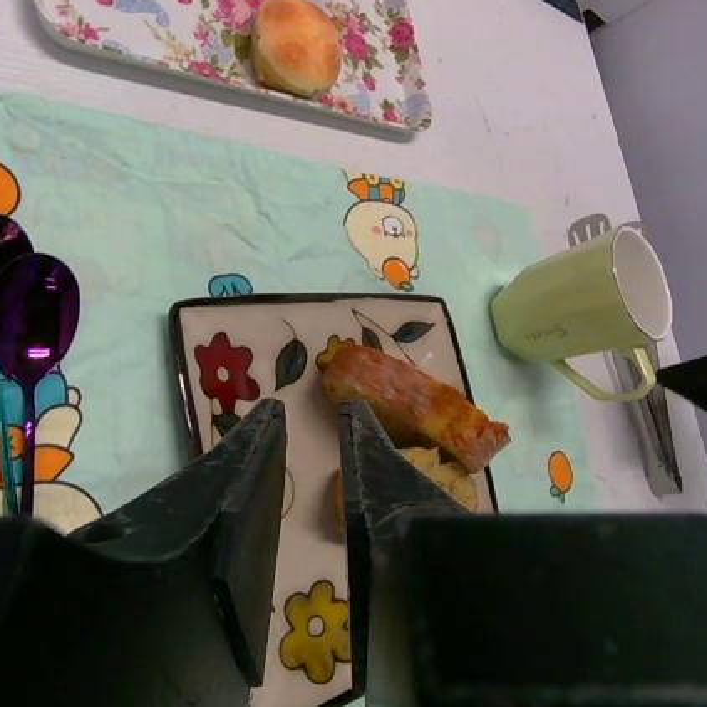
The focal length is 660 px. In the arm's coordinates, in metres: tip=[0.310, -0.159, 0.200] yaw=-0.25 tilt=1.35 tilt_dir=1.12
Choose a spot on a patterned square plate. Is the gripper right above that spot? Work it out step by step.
Patterned square plate: pixel (253, 334)
Going straight down, the gripper lands at: (44, 503)
Offset right in the picture ≈ 0.087 m
Offset up in the picture ≈ 0.096 m
Picture right, in the arm's axes = (cos(yaw), sin(yaw)) = (cos(-0.25), sin(-0.25)) = (0.969, -0.247)
Picture up, in the arm's axes = (-sin(yaw), cos(yaw)) = (0.247, 0.969)
Move = offset right × picture right + offset up × picture up = 0.087 × (0.969, -0.247) + 0.096 × (0.247, 0.969) = (0.108, 0.072) m
Goal = tip + move = (0.310, -0.159) + (0.108, 0.072) = (0.418, -0.087) m
Length of the move = √(0.108² + 0.072²) = 0.130 m
Lined up (within 0.02 m)? 0.130 ≥ 0.02, so no
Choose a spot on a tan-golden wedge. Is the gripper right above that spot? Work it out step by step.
Tan-golden wedge: pixel (416, 402)
Going straight down, the gripper lands at: (44, 503)
Offset right in the picture ≈ 0.169 m
Offset up in the picture ≈ 0.065 m
Picture right, in the arm's axes = (cos(yaw), sin(yaw)) = (cos(-0.25), sin(-0.25)) = (0.969, -0.247)
Picture up, in the arm's axes = (-sin(yaw), cos(yaw)) = (0.247, 0.969)
Move = offset right × picture right + offset up × picture up = 0.169 × (0.969, -0.247) + 0.065 × (0.247, 0.969) = (0.180, 0.021) m
Goal = tip + move = (0.310, -0.159) + (0.180, 0.021) = (0.490, -0.138) m
Length of the move = √(0.180² + 0.021²) = 0.181 m
Lined up (within 0.02 m)? 0.181 ≥ 0.02, so no
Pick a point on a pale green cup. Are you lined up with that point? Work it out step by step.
Pale green cup: pixel (575, 310)
Going straight down, the gripper lands at: (44, 503)
Offset right in the picture ≈ 0.302 m
Offset up in the picture ≈ 0.150 m
Picture right, in the arm's axes = (cos(yaw), sin(yaw)) = (cos(-0.25), sin(-0.25)) = (0.969, -0.247)
Picture up, in the arm's axes = (-sin(yaw), cos(yaw)) = (0.247, 0.969)
Move = offset right × picture right + offset up × picture up = 0.302 × (0.969, -0.247) + 0.150 × (0.247, 0.969) = (0.330, 0.071) m
Goal = tip + move = (0.310, -0.159) + (0.330, 0.071) = (0.640, -0.088) m
Length of the move = √(0.330² + 0.071²) = 0.338 m
Lined up (within 0.02 m)? 0.338 ≥ 0.02, so no
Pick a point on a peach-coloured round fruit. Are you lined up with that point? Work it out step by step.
Peach-coloured round fruit: pixel (294, 44)
Going straight down, the gripper lands at: (44, 503)
Offset right in the picture ≈ 0.085 m
Offset up in the picture ≈ 0.277 m
Picture right, in the arm's axes = (cos(yaw), sin(yaw)) = (cos(-0.25), sin(-0.25)) = (0.969, -0.247)
Picture up, in the arm's axes = (-sin(yaw), cos(yaw)) = (0.247, 0.969)
Move = offset right × picture right + offset up × picture up = 0.085 × (0.969, -0.247) + 0.277 × (0.247, 0.969) = (0.151, 0.247) m
Goal = tip + move = (0.310, -0.159) + (0.151, 0.247) = (0.461, 0.088) m
Length of the move = √(0.151² + 0.247²) = 0.289 m
Lined up (within 0.02 m)? 0.289 ≥ 0.02, so no
